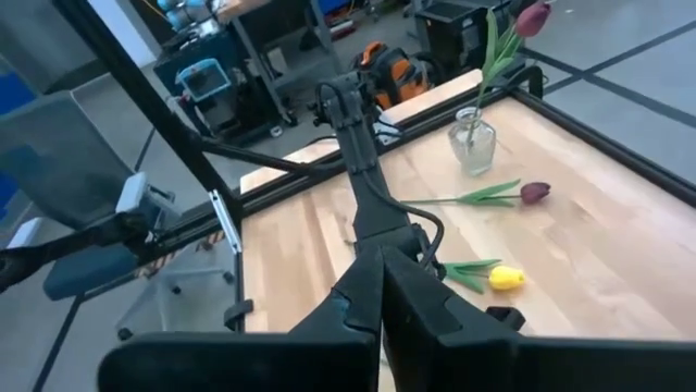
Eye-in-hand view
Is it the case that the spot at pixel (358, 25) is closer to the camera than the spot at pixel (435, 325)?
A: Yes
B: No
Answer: B: No
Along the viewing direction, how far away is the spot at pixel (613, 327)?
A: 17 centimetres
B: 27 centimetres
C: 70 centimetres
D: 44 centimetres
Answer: D: 44 centimetres
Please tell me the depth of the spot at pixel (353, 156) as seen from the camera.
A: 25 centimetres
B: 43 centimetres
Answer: B: 43 centimetres
